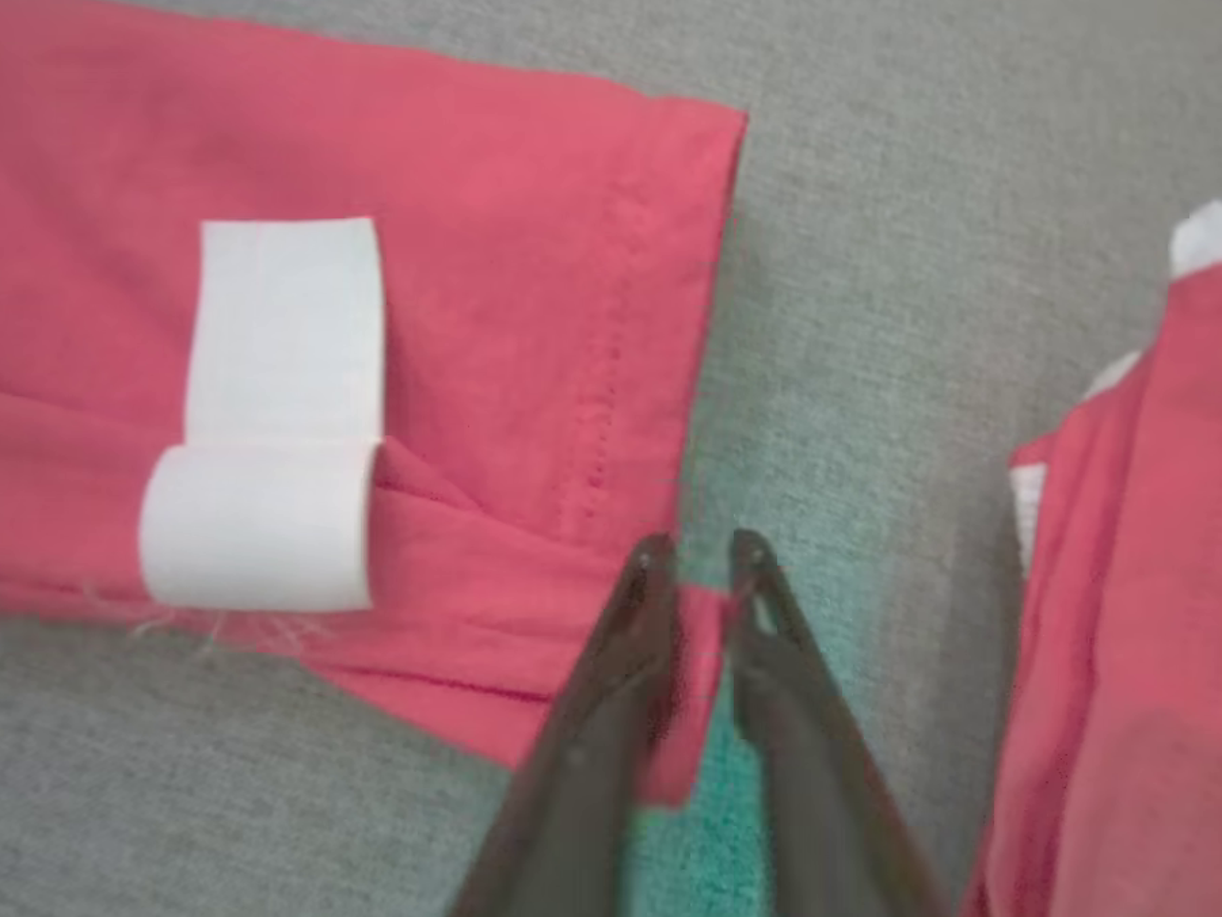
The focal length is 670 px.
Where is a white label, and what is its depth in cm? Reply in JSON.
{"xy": [284, 404], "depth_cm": 10.3}
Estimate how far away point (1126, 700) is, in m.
0.080
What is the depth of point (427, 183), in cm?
11.2
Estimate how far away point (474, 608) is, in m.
0.099
